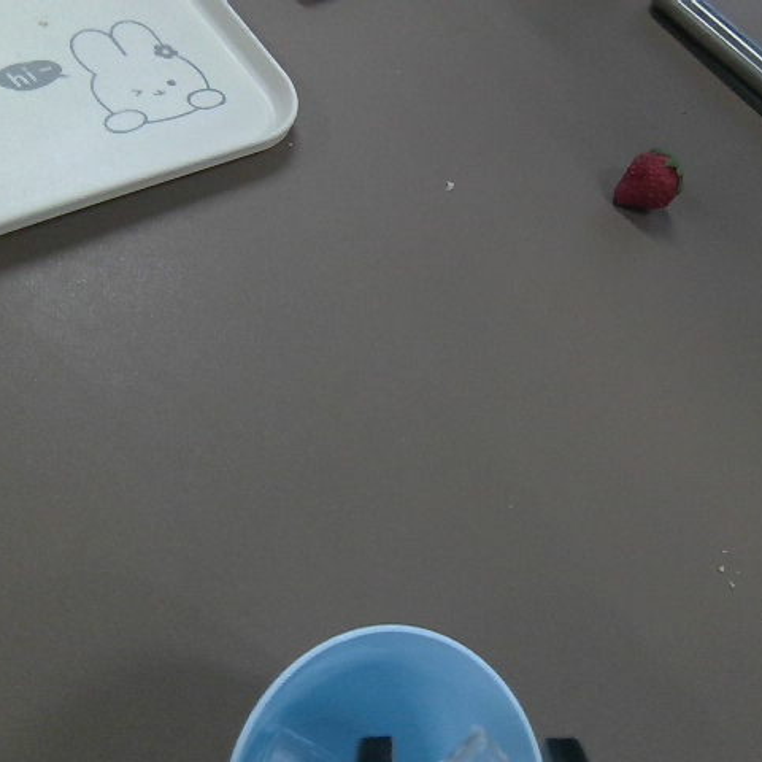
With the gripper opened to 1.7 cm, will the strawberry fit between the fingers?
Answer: no
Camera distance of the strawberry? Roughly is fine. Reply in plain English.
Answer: Somewhere near 40 cm.
